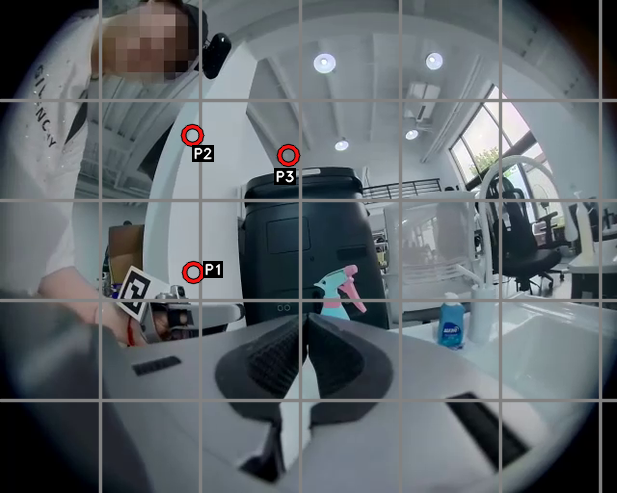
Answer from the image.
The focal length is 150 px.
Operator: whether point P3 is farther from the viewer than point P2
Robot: Yes.
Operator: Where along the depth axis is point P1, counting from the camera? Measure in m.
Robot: I'd say 0.296 metres.
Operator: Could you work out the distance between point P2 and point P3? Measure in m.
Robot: Around 6.470 metres.
